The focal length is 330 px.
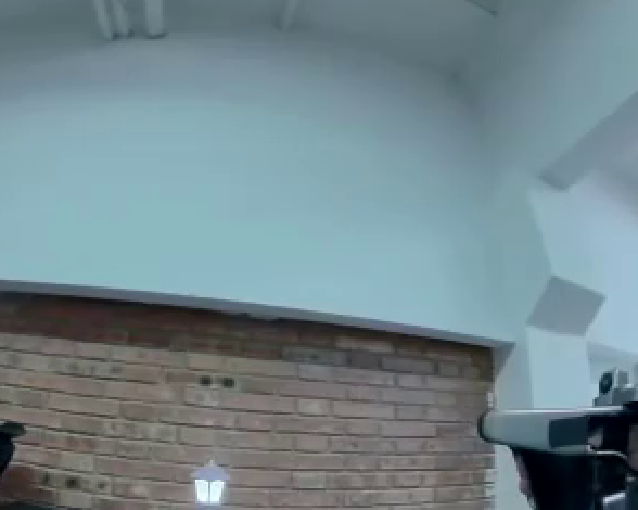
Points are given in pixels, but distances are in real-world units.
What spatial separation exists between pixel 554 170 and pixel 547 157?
0.207ft

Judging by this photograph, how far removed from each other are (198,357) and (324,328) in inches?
16.86

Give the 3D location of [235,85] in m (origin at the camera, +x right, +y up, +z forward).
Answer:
(-0.325, 0.723, 1.362)

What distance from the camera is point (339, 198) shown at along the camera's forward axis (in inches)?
47.42

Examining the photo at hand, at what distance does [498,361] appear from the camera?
1.227 meters

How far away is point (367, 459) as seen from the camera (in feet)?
3.008

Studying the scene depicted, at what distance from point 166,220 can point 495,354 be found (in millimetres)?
1330

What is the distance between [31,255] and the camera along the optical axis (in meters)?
0.790

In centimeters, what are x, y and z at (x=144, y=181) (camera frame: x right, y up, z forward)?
(-55.4, 26.7, 101.5)

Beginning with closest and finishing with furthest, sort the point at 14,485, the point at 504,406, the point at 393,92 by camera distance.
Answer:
the point at 14,485 → the point at 504,406 → the point at 393,92

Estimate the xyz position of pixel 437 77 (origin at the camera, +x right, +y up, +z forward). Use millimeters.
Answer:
(698, 1077, 1945)

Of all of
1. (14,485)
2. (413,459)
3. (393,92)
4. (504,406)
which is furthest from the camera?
(393,92)

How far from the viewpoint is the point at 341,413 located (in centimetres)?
96.6

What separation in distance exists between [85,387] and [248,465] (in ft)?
1.823

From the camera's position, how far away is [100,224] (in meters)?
0.901

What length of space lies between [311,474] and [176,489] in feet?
1.360

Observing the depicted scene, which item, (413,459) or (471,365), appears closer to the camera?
(413,459)

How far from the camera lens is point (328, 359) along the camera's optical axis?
104.4cm

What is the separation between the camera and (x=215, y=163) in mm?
1125

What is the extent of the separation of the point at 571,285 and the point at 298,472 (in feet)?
3.939

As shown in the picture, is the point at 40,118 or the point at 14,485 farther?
the point at 40,118

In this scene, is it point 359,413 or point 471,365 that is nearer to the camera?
point 359,413

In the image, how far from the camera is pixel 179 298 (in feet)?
2.910
